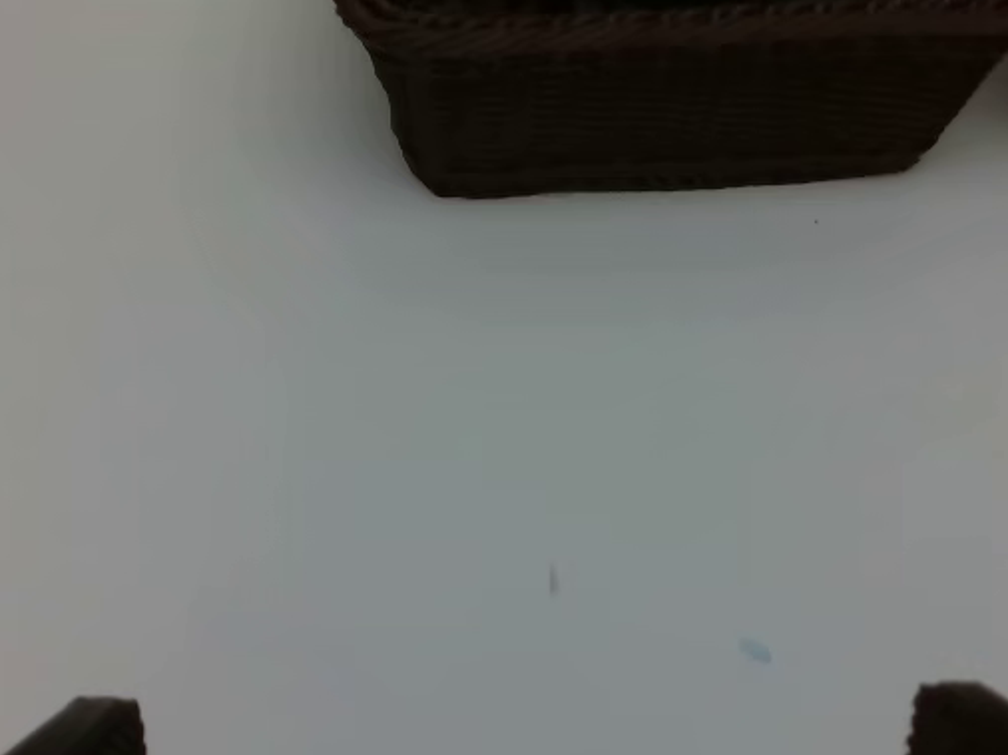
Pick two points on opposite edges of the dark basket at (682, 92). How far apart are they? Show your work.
Physical size ≈ 25.4 cm
Edge pixels: (375, 74), (989, 74)
Size in pixels = 989 − 375 = 614 px
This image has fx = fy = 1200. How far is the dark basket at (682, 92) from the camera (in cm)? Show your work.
Distance = focal length × physical size / size in pixels = 1200 × 25.4 / 614 = 49.6 cm
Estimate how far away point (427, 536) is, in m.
0.435
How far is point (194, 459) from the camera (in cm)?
44.7
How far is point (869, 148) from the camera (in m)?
0.538
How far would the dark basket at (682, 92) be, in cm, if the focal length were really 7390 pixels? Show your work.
Distance = focal length × physical size / size in pixels = 7390 × 25.4 / 614 = 305.7 cm
